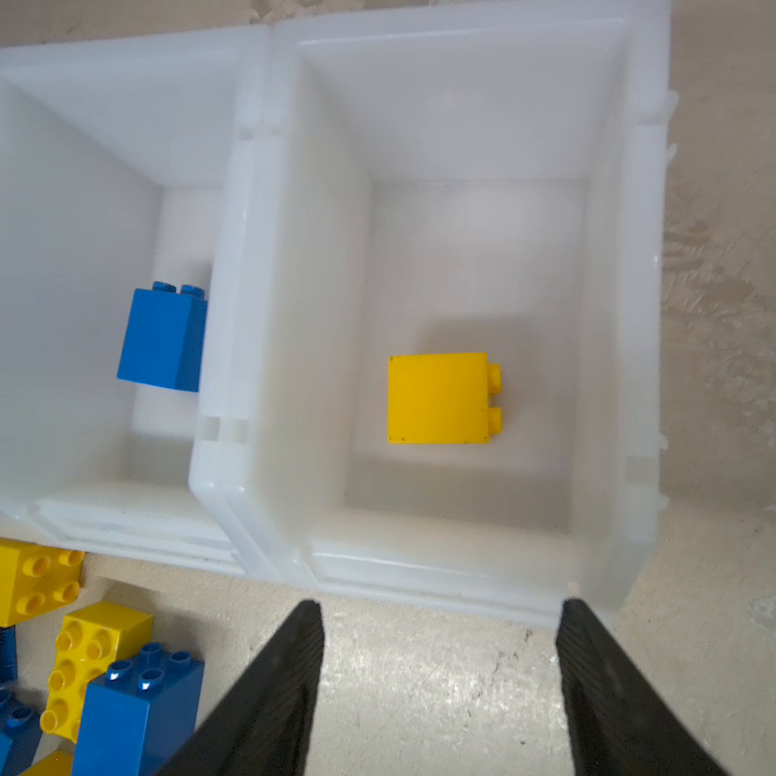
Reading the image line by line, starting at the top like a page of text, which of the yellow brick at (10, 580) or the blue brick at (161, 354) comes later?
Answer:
The yellow brick
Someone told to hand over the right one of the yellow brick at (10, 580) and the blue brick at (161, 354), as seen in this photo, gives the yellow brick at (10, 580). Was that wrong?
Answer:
Yes
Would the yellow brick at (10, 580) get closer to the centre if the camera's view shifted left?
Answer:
Yes
